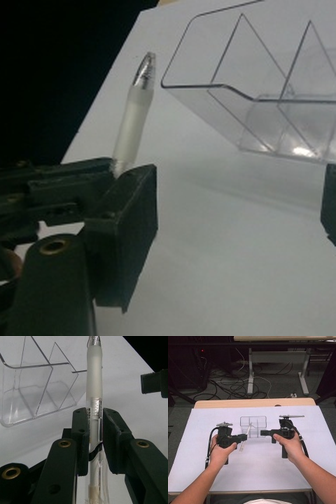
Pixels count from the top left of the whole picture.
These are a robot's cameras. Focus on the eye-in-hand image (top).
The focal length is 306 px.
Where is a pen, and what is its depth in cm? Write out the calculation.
Position in the image: (133, 115)
Edge pixels: (124, 112), (146, 117)
Size in pixels = √((146 − 124)² + (117 − 112)²) = 23 px
Real size ≈ 1.0 cm
Depth = focal length × real size / size in pixels = 306 × 1.0 / 23 = 13.3 cm
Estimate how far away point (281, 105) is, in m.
0.158
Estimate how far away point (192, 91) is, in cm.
18.5
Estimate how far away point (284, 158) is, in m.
0.245
